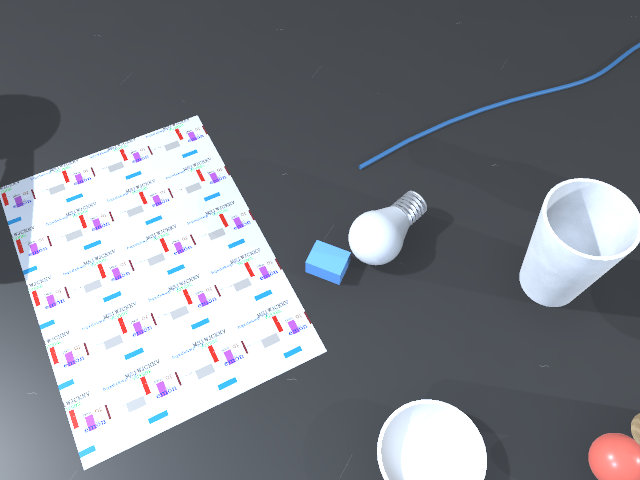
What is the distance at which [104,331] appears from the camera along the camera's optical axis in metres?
0.537

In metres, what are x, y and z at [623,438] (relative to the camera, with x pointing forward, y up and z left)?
(0.458, -0.145, -0.222)

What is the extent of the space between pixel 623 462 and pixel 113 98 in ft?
1.923

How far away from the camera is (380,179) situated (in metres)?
0.622

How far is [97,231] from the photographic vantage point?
1.933 ft

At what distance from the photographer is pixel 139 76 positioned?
0.693 metres

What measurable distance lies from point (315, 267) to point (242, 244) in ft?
0.253

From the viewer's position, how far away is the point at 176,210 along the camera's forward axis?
0.602 meters

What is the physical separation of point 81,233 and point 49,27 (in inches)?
11.75

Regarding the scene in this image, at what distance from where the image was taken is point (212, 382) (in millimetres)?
515

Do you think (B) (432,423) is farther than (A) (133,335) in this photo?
No

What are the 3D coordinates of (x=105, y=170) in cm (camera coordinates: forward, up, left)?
(62.6, 7.0, 21.5)

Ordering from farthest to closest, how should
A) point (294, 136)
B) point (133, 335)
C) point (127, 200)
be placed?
point (294, 136)
point (127, 200)
point (133, 335)

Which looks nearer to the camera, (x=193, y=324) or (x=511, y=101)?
(x=193, y=324)

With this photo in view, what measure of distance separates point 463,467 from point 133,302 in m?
0.307

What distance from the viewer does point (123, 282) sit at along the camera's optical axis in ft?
1.843

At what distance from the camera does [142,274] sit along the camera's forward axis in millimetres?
566

